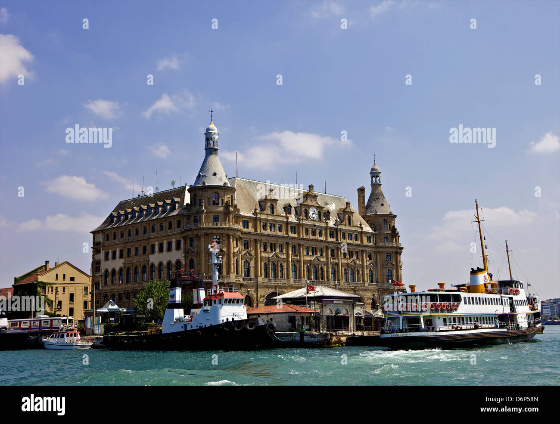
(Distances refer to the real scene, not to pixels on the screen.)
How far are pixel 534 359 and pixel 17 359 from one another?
49.3m

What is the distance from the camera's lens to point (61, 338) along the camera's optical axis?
2950 inches

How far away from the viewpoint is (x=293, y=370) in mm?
35250

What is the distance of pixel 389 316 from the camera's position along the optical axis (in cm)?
6038

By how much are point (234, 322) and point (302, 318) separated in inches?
700

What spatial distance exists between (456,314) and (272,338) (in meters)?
20.6

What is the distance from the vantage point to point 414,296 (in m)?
59.6

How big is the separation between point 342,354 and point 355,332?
29.8 meters

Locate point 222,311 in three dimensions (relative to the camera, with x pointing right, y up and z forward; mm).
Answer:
(-6451, -11114, 61500)

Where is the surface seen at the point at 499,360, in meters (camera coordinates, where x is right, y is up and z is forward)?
(17.34, -11.68, 43.22)

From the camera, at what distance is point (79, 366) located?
44.6 m

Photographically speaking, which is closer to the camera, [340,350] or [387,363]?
[387,363]

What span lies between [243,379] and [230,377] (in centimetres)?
127

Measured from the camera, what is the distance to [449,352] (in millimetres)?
52062

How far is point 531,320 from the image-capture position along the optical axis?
78375 mm

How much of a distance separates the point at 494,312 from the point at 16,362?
53.2m

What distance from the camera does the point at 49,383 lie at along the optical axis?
106ft

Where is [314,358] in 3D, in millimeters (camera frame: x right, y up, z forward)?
(2880, -12163, 45531)

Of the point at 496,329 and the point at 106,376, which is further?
the point at 496,329

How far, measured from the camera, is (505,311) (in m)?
68.8
